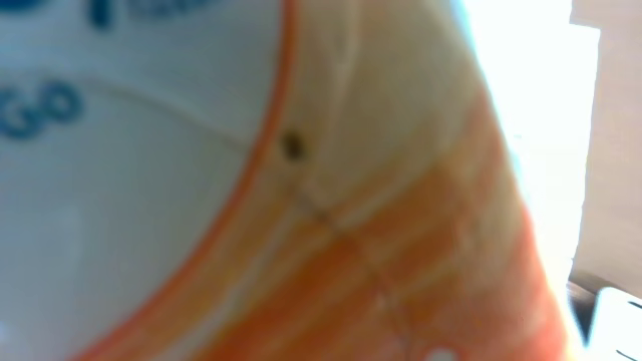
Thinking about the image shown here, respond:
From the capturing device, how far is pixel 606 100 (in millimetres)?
398

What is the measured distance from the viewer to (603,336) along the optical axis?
0.491 metres

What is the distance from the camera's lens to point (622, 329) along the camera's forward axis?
19.46 inches

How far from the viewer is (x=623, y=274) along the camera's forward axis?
533 mm

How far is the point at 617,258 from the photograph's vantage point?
1.711 feet

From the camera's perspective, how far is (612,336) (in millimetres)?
491

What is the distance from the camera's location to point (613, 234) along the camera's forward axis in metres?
0.501

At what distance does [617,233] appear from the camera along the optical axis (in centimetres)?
49.6

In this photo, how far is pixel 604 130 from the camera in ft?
1.375
